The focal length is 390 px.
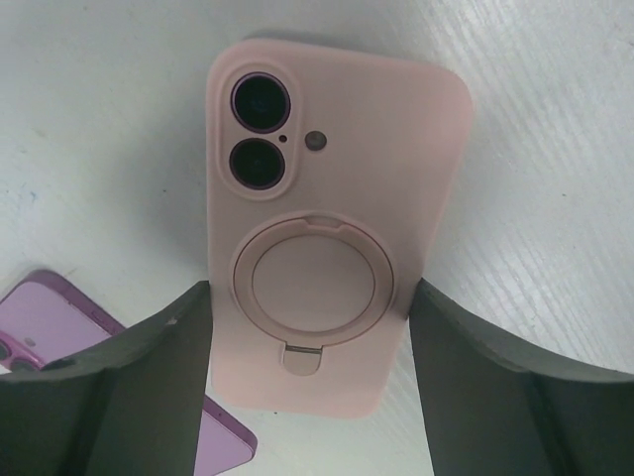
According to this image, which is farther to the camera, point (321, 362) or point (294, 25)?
point (321, 362)

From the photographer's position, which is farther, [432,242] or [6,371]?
[6,371]

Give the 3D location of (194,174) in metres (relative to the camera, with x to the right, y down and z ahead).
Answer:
(-0.044, -0.025, 0.138)

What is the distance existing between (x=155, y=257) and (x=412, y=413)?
0.139 m

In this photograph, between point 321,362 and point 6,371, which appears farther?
point 6,371

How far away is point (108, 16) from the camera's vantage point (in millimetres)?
116

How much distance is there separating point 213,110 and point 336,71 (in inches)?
1.40

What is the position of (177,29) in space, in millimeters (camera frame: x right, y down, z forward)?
(-42, -64, 115)

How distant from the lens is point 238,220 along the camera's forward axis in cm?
12.3

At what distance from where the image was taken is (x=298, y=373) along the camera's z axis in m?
0.156

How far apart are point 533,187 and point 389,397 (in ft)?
0.371

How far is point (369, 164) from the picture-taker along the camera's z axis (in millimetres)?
114

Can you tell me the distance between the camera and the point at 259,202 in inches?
4.72

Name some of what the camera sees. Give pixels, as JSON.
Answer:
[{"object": "ring stand", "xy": [326, 248]}]

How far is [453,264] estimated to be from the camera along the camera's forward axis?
0.143 meters

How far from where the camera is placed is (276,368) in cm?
15.5

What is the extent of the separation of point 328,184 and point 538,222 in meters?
0.074

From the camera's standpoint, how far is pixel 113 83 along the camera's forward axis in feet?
0.413
